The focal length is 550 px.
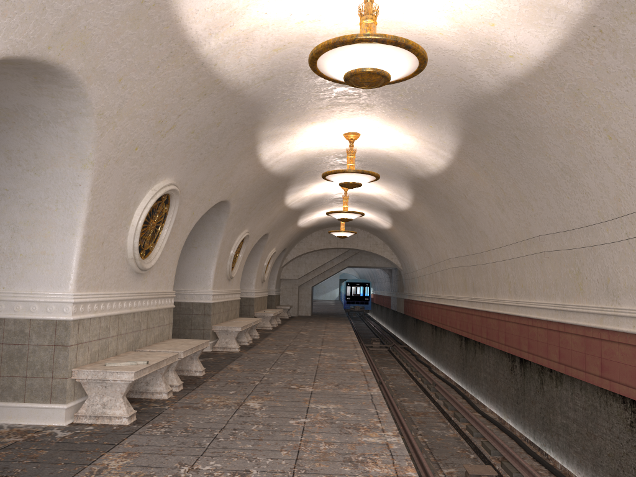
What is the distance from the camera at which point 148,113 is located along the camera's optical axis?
5367 mm

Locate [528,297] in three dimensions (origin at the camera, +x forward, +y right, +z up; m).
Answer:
(8.77, 3.35, -0.93)

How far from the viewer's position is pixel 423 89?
7039 millimetres

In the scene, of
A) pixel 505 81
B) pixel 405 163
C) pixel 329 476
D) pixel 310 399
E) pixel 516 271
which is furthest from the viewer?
pixel 405 163

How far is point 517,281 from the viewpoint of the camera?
9269 mm

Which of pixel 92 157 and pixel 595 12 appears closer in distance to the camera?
pixel 595 12

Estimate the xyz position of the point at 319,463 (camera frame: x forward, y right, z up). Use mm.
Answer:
(4247, 12, -1731)

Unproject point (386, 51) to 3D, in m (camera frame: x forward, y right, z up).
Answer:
(4.33, 0.53, 1.47)

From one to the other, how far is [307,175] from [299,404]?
6.84 metres

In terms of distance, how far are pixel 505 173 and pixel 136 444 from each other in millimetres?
5958

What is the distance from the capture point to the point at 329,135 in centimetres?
950

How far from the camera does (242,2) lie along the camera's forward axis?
4.72m

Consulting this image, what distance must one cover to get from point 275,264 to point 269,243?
5.95 meters

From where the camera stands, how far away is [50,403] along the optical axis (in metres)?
5.15

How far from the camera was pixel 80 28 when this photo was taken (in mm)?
3768

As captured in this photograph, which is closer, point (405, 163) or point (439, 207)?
point (405, 163)

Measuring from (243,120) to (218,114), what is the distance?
694 millimetres

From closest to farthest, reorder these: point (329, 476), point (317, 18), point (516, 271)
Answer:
point (329, 476) < point (317, 18) < point (516, 271)

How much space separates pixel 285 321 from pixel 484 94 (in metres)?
16.1

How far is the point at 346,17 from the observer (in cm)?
542

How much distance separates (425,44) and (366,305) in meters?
38.4

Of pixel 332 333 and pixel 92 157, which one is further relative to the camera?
pixel 332 333

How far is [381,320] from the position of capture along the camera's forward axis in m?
36.8
